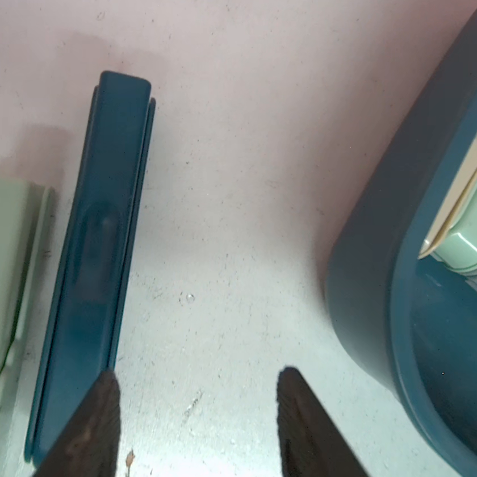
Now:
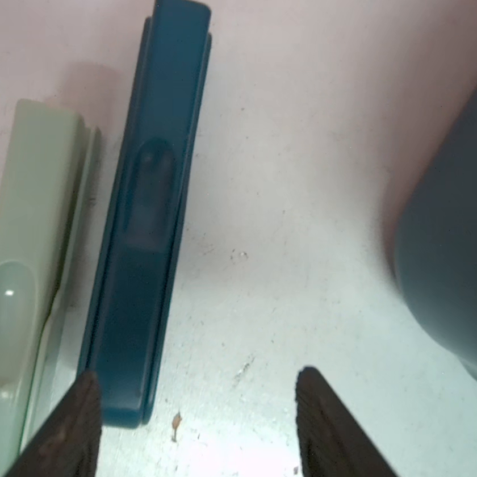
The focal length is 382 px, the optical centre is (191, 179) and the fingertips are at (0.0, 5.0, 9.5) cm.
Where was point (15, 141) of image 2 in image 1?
out of view
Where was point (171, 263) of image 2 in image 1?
[118, 312]
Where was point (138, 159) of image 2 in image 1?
[85, 220]
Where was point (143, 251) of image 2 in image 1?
[90, 303]
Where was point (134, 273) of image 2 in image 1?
[83, 324]
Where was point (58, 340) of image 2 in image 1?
[13, 389]
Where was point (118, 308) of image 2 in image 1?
[67, 357]
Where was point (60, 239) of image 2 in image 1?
[13, 297]
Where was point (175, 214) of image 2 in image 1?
[121, 267]
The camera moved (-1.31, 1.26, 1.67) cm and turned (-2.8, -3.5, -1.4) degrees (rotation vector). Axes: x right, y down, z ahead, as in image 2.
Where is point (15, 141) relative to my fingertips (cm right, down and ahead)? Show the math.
In image 1: out of view, so can't triangulate
Estimated depth ≈ 11.8 cm
Right of the camera = (x - centre x) × depth / focal length = (15 - 191) × 11.8 / 382 = -5.4 cm
Down from the camera = (y - centre y) × depth / focal length = (141 - 179) × 11.8 / 382 = -1.2 cm
Offset = (right, down, depth) - fingertips = (-5.4, -1.2, 11.8) - (0.0, 5.0, 9.5) = (-5.4, -6.2, 2.3) cm
Between the fingers? no
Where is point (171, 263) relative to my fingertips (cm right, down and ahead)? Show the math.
In image 1: (118, 312)
Lens distortion: small
Corrected for the turn = (118, 312) rotated by (2.8, 3.5, 1.4) degrees = (140, 289)
Parallax in x = 140 - 171 = -31 px
Pixels from centre = 140 - 191 = -51 px
Depth = (focal length × move right - pixels from centre × move ahead) / parallax = (382 × (-1.31) - (-51) × 1.67) / (-31) = (-500.42 - (-85.17)) / (-31) = -415.25 / (-31) = 13.4 cm
Right of the camera = (x - centre x) × depth / focal length = (171 - 191) × 13.4 / 382 = -0.7 cm
Down from the camera = (y - centre y) × depth / focal length = (263 - 179) × 13.4 / 382 = 2.9 cm
Offset = (right, down, depth) - fingertips = (-0.7, 2.9, 13.4) - (0.0, 5.0, 9.5) = (-0.7, -2.1, 3.9) cm
Between the fingers? no
